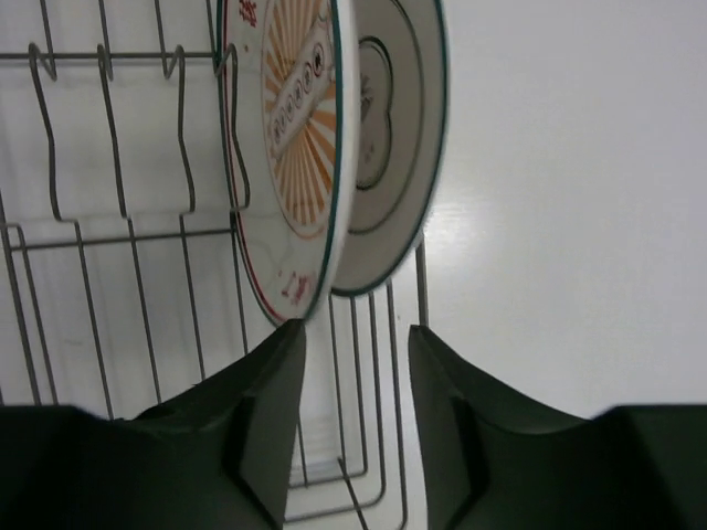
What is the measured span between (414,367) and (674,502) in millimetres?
107

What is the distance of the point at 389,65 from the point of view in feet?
0.55

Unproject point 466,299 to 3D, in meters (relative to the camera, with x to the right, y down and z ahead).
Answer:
(0.084, 0.023, 0.346)

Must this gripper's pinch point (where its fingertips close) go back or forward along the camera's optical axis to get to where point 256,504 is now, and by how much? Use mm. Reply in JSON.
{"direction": "back", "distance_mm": 65}

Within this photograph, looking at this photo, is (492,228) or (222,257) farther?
(492,228)

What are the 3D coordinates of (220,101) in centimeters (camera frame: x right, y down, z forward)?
(-9.2, -11.0, 28.1)

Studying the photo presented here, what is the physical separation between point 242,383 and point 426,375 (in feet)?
0.15

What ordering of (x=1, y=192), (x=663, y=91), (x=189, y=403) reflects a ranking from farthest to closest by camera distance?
(x=663, y=91), (x=1, y=192), (x=189, y=403)

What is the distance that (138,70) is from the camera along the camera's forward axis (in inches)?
10.66

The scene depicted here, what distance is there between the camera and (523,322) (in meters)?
0.36

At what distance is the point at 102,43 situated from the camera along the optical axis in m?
0.26

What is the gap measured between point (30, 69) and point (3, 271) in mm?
125

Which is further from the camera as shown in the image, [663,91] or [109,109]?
[663,91]

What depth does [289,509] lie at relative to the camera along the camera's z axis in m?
0.34

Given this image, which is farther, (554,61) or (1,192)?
(554,61)

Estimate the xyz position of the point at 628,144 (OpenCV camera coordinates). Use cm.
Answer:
(22.3, -10.6, 36.0)

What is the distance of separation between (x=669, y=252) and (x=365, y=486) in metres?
0.34

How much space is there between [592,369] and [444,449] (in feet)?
1.15

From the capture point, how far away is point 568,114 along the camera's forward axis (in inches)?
13.56

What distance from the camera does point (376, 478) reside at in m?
0.35

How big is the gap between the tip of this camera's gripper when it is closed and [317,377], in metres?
0.19

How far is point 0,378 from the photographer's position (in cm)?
28.0

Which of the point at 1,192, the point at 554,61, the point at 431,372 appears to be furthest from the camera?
the point at 554,61

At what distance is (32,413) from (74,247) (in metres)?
0.29

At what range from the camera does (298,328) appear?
0.14 metres

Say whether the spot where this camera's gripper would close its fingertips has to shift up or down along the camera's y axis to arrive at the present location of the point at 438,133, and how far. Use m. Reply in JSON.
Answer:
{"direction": "up", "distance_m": 0.069}

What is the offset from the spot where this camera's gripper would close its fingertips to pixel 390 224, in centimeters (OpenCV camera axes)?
(1.4, -4.0, 2.6)
